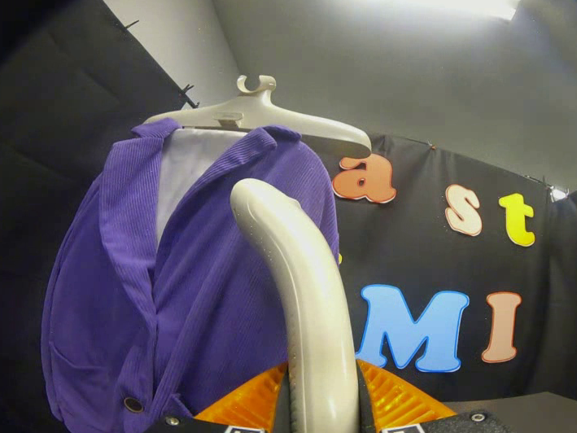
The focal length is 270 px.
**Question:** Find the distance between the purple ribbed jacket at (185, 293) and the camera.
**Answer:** 22.4 centimeters

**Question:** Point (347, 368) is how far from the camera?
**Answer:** 9.3 centimeters

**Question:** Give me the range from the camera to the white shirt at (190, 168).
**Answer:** 31.2 centimeters

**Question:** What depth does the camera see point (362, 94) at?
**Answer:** 247.6 centimeters

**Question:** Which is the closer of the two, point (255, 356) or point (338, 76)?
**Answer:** point (255, 356)

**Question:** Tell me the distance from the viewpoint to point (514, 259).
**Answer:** 71.4 centimeters

